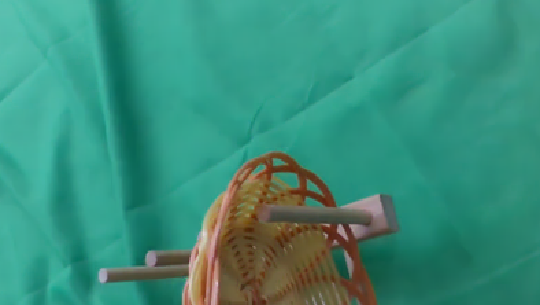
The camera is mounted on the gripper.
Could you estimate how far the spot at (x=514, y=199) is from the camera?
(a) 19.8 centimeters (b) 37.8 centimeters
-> b
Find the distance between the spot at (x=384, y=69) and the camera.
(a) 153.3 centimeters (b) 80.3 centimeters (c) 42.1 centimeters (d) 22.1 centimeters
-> c
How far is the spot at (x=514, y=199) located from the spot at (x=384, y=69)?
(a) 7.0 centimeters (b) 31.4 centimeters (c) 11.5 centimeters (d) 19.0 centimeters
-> c
